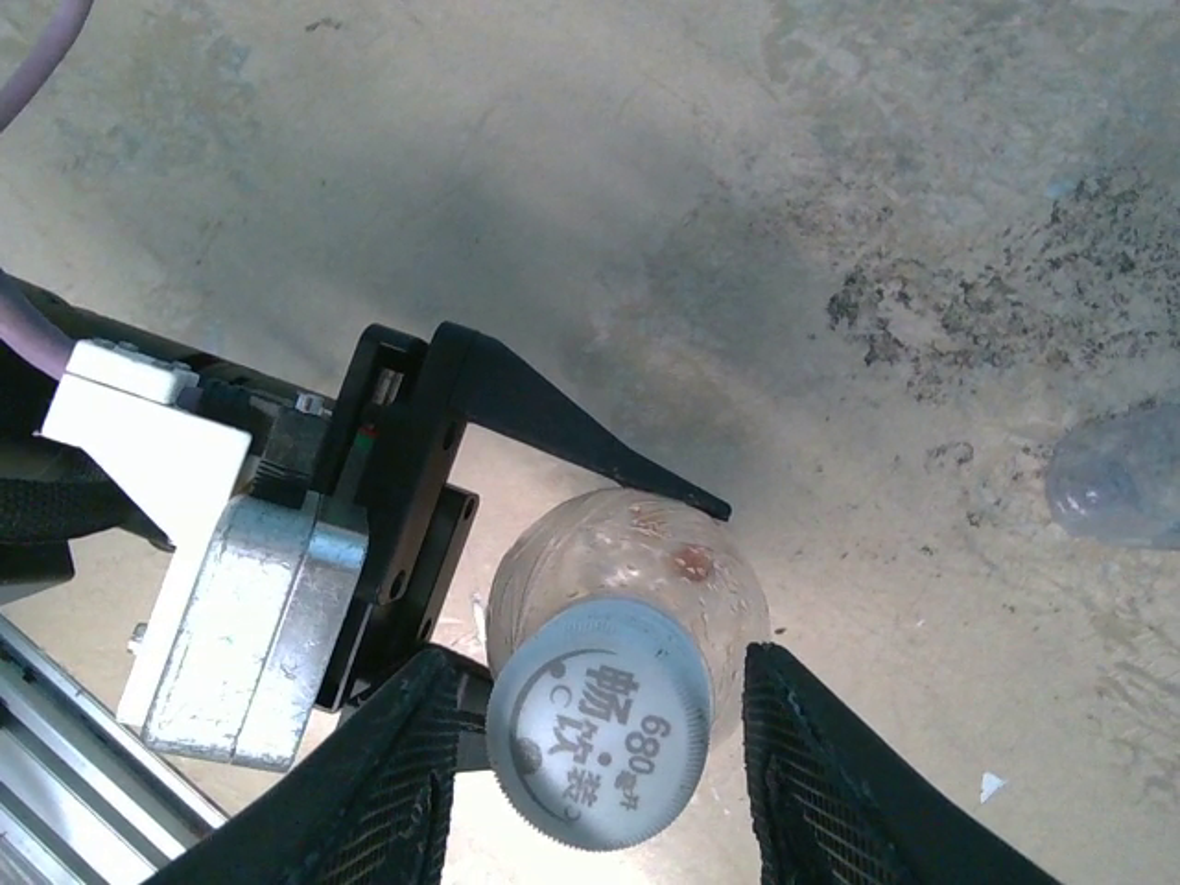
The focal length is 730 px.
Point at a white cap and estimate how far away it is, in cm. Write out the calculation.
Position in the image: (600, 708)
Endpoints: (599, 600), (599, 849)
Size in the image = 849 − 600 = 249 px
True size ≈ 3.3 cm
Depth = focal length × true size / size in the image = 730 × 3.3 / 249 = 9.7 cm
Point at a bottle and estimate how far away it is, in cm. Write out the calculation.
Position in the image: (1112, 480)
Endpoints: (1112, 417), (1112, 542)
Size in the image = 542 − 417 = 125 px
True size ≈ 5.5 cm
Depth = focal length × true size / size in the image = 730 × 5.5 / 125 = 32.1 cm
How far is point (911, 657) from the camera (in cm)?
33.4
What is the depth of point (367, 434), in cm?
16.5
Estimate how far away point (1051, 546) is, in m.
0.33
